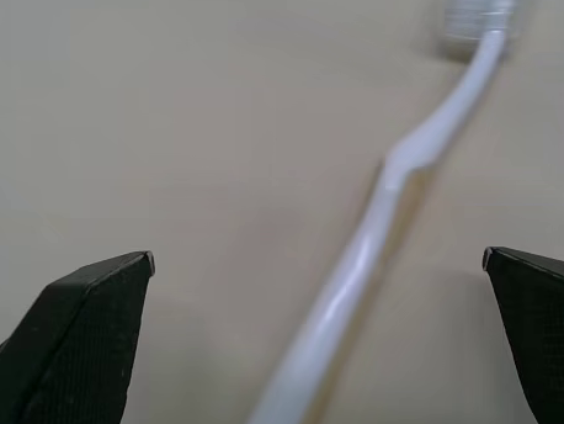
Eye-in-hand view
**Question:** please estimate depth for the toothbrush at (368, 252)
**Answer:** approximately 10.4cm

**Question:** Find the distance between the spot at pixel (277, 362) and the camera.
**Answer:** approximately 9.7cm

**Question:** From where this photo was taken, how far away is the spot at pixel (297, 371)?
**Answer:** approximately 9.3cm

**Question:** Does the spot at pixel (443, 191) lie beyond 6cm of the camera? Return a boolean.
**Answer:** true

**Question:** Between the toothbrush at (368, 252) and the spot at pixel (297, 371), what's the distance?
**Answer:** approximately 2.9cm

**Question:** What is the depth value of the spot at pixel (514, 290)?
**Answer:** approximately 8.9cm

